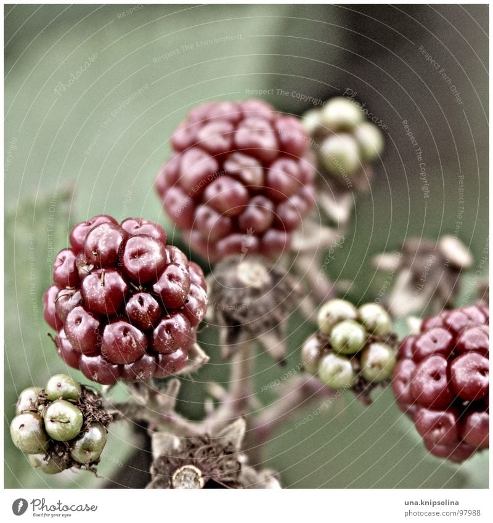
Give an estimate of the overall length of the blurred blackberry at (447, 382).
1.5 cm
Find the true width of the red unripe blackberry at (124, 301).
1.5 cm
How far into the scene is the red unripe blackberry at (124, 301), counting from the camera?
7.3 cm
